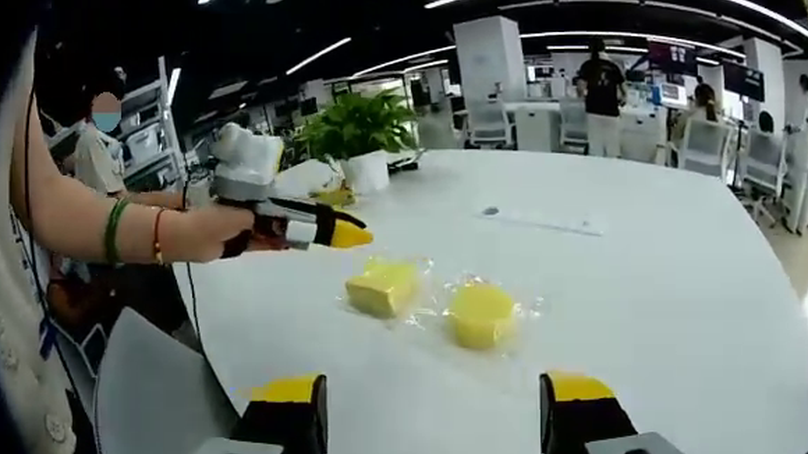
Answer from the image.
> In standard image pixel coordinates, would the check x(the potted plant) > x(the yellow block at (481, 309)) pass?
No.
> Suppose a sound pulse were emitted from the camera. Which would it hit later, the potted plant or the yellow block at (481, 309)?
The potted plant.
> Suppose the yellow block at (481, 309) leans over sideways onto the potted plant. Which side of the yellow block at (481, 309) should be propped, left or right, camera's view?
Left.
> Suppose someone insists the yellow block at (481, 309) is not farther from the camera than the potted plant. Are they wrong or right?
Right.
